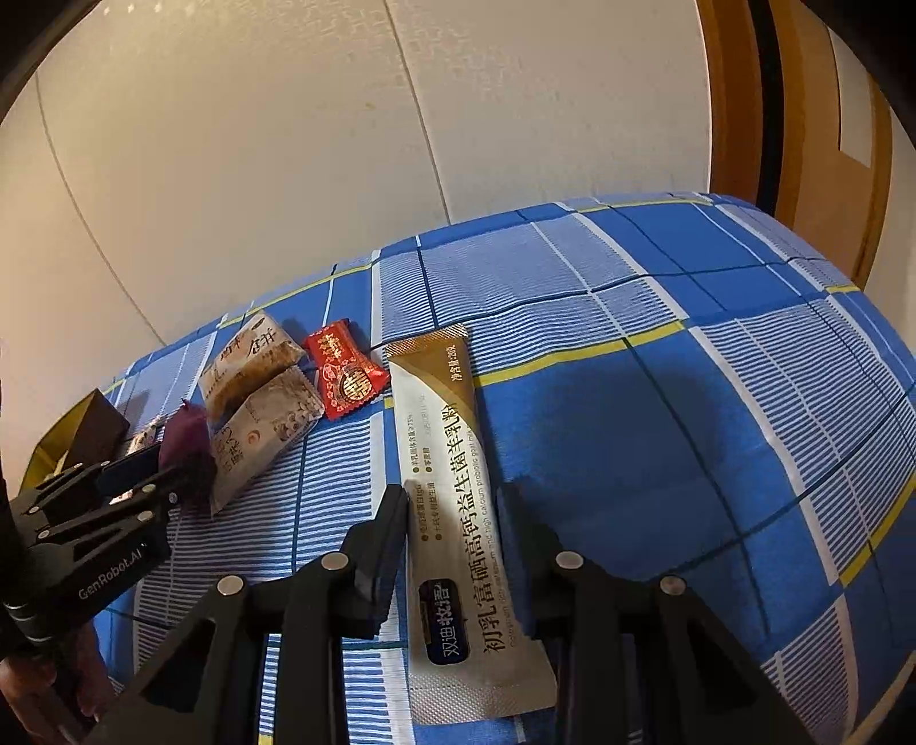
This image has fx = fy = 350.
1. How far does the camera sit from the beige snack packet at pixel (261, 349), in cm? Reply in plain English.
The beige snack packet at pixel (261, 349) sits 19.8 cm from the camera.
